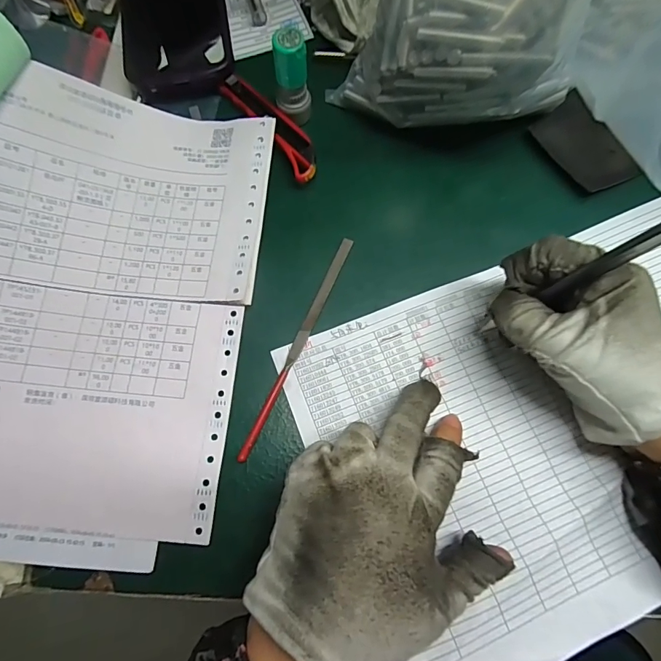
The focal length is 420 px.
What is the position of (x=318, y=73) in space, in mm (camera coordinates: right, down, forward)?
(-9, -202, 330)

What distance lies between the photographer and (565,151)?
304 mm

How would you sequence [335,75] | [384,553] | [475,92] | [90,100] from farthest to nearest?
1. [335,75]
2. [90,100]
3. [475,92]
4. [384,553]

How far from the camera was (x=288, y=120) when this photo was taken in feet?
0.98

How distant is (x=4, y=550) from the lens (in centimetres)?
22.6

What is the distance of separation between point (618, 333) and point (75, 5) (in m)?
0.46

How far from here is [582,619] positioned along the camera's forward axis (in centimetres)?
21.9

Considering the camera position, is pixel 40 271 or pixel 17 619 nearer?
pixel 40 271

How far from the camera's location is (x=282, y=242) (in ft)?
0.93

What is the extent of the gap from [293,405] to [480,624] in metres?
0.15

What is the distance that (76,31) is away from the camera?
0.32m

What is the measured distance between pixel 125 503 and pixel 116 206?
189 mm

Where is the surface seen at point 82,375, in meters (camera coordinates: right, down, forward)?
(-0.150, 0.028, 0.255)

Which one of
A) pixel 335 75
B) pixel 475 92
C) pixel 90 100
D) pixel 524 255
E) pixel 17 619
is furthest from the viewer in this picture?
pixel 17 619

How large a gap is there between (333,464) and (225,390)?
83 millimetres

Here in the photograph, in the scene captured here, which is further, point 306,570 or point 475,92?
point 475,92

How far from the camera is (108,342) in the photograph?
0.26 m

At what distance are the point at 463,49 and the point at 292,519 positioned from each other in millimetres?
271

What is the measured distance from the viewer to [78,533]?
0.23 meters

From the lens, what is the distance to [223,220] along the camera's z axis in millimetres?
282

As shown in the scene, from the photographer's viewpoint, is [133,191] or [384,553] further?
[133,191]

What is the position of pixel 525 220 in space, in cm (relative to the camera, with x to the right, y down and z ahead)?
(13.6, -7.6, 29.3)

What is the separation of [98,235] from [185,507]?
0.595 feet
